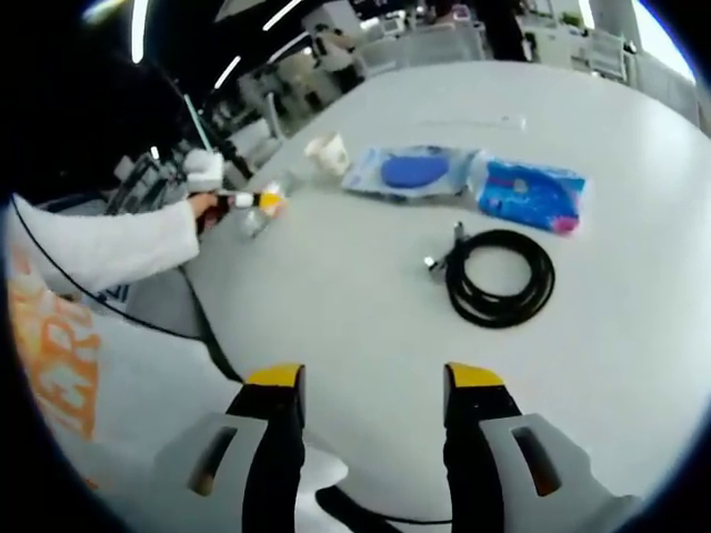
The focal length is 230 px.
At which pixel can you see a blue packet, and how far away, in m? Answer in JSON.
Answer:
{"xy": [531, 191], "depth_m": 0.222}

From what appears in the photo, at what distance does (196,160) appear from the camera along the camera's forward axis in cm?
28.7

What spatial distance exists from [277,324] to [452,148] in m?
0.365

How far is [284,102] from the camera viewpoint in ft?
12.420

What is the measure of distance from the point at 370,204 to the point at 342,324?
180mm

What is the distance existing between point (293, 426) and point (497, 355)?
173mm

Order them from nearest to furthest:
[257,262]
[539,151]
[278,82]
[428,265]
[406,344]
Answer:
[406,344]
[428,265]
[539,151]
[257,262]
[278,82]

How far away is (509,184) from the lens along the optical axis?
0.783ft

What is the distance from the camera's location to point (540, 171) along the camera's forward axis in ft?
0.694

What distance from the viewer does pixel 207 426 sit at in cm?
4.5

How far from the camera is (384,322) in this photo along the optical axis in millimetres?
232

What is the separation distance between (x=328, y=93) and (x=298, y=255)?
14.860 ft

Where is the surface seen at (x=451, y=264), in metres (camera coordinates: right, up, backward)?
(0.080, -0.005, -0.219)

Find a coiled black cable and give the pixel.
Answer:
(500, 277)

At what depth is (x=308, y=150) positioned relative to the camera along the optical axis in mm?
377

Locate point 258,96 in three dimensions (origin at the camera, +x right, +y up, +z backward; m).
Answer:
(-2.290, 3.397, -3.600)

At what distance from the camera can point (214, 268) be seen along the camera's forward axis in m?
0.462

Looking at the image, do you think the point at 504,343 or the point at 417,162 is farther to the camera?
the point at 417,162

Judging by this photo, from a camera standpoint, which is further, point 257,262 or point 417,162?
point 257,262
